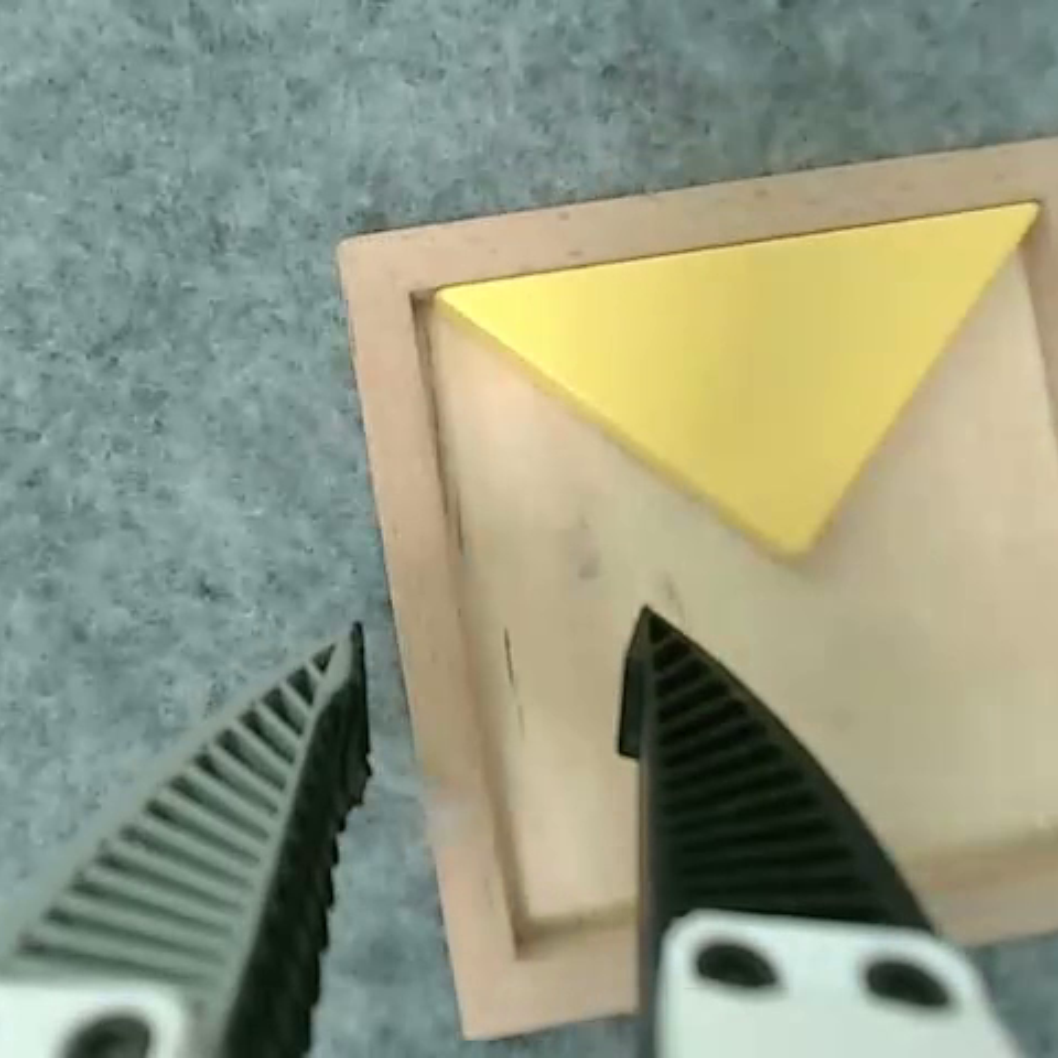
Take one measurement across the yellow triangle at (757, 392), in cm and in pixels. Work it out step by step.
Real size ≈ 4.8 cm
Endpoints: (737, 246), (780, 552)
Apparent size = √((780 - 737)² + (552 - 246)²) = 309 px
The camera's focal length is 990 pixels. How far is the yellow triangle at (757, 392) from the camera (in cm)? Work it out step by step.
Depth = focal length × real size / apparent size = 990 × 4.8 / 309 = 15.4 cm
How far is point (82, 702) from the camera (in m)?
0.157
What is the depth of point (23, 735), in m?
0.156
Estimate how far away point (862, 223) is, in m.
0.156
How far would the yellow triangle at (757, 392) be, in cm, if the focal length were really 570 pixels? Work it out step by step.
Depth = focal length × real size / apparent size = 570 × 4.8 / 309 = 8.9 cm
